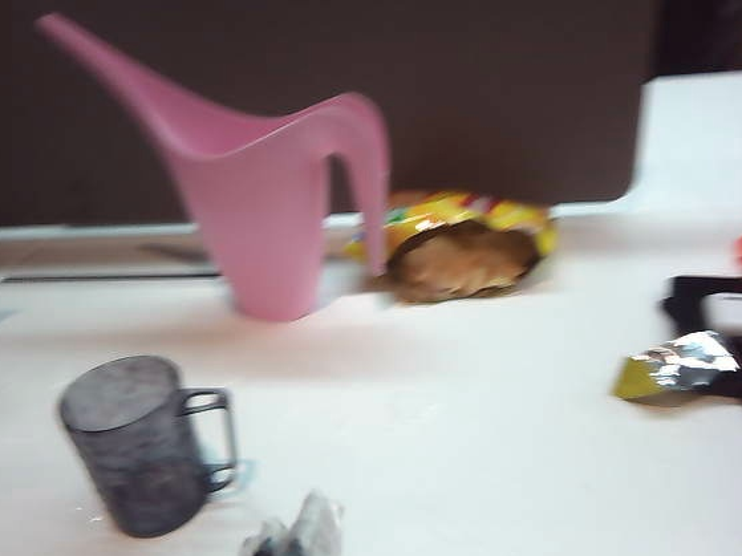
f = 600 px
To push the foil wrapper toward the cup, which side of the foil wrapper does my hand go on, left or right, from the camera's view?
right
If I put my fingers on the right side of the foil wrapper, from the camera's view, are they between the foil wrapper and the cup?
no
